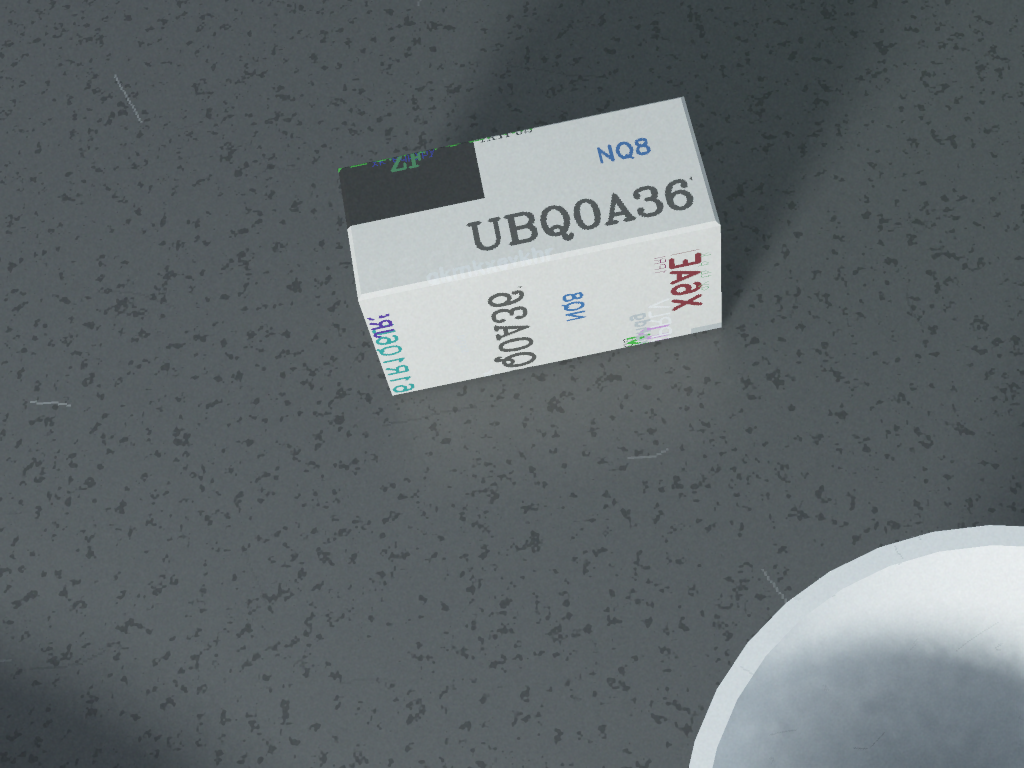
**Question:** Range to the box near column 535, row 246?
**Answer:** It's about 32.8 cm away.

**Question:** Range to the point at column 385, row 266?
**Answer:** It's about 32.9 cm away.

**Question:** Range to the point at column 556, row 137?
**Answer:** It's about 33.9 cm away.

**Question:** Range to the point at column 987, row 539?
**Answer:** It's about 23.5 cm away.

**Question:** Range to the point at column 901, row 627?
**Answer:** It's about 24.9 cm away.

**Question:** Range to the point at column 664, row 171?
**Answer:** It's about 33.3 cm away.

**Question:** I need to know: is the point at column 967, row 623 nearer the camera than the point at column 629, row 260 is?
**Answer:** yes

